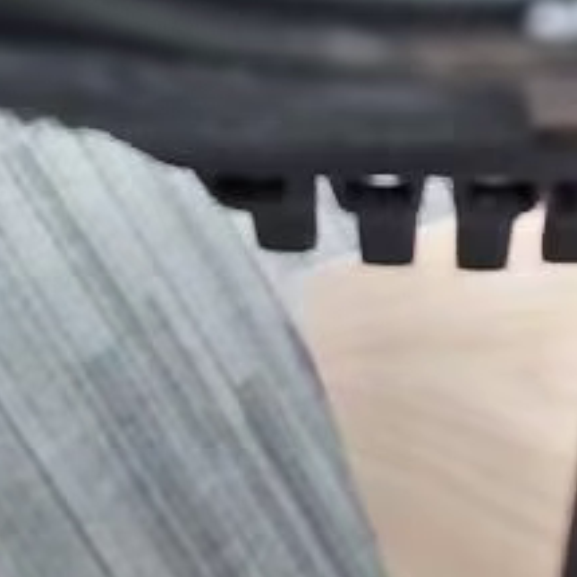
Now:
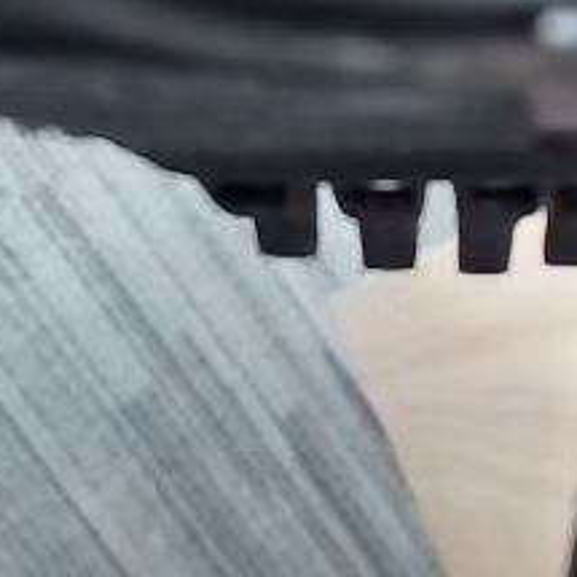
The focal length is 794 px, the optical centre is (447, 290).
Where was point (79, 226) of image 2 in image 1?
[54, 188]
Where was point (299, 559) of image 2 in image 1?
[241, 518]
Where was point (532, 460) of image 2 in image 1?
[433, 458]
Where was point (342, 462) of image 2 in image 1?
[291, 431]
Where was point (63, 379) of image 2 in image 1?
[28, 332]
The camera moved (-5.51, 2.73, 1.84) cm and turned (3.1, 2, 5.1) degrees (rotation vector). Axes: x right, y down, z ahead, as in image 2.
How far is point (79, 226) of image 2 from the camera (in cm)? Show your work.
Same point in image 1: (54, 188)
Lens distortion: small
With the camera's turn undone = (54, 188) rotated by (-3.1, -2, -5.1) degrees = (15, 267)
Disparity in x = 15 - 79 = -64 px
Pixels from centre = 15 - 447 = -432 px
Depth = (focal length * move right - pixels from centre * move ahead) / disparity = (794 * (-5.51) - (-432) * 1.84) / (-64) = (-4374.94 - (-794.88)) / (-64) = -3580.06 / (-64) = 55.9 cm
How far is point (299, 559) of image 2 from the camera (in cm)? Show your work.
Same point in image 1: (241, 518)
Lens distortion: small
With the camera's turn undone = (241, 518) rotated by (-3.1, -2, -5.1) degrees = (231, 587)
Disparity in x = 231 - 299 = -68 px
Pixels from centre = 231 - 447 = -216 px
Depth = (focal length * move right - pixels from centre * move ahead) / disparity = (794 * (-5.51) - (-216) * 1.84) / (-68) = (-4374.94 - (-397.44)) / (-68) = -3977.5 / (-68) = 58.5 cm
